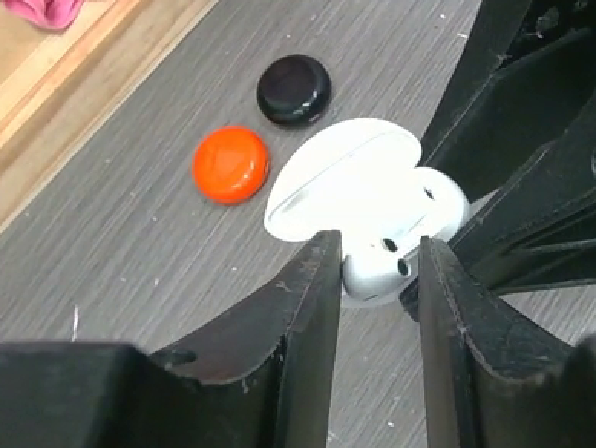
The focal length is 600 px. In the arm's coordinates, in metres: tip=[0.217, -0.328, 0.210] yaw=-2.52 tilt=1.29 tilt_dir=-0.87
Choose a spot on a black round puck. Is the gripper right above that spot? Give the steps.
Black round puck: at (294, 83)
Where the gripper would land: (377, 247)
Gap right in the image ~ -0.097 m
Gap up in the image ~ 0.158 m
Image right, in the arm's axes = (cos(yaw), sin(yaw)) = (cos(-2.52), sin(-2.52)) = (-0.813, -0.582)
Image up, in the arm's axes = (-sin(yaw), cos(yaw)) = (0.582, -0.813)
Move = gap right * image right + gap up * image up = -0.097 * (-0.813, -0.582) + 0.158 * (0.582, -0.813) = (0.171, -0.072) m
Goal = tip + move = (0.217, -0.328) + (0.171, -0.072) = (0.388, -0.400) m
Length of the move = sqrt(0.171**2 + (-0.072)**2) = 0.186 m
Lined up (within 0.02 m)? 0.186 >= 0.02, so no
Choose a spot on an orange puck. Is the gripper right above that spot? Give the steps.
Orange puck: at (229, 168)
Where the gripper would land: (377, 247)
Gap right in the image ~ -0.136 m
Gap up in the image ~ 0.105 m
Image right, in the arm's axes = (cos(yaw), sin(yaw)) = (cos(-2.52), sin(-2.52)) = (-0.813, -0.582)
Image up, in the arm's axes = (-sin(yaw), cos(yaw)) = (0.582, -0.813)
Move = gap right * image right + gap up * image up = -0.136 * (-0.813, -0.582) + 0.105 * (0.582, -0.813) = (0.172, -0.006) m
Goal = tip + move = (0.217, -0.328) + (0.172, -0.006) = (0.389, -0.334) m
Length of the move = sqrt(0.172**2 + (-0.006)**2) = 0.172 m
Lined up (within 0.02 m)? 0.172 >= 0.02, so no
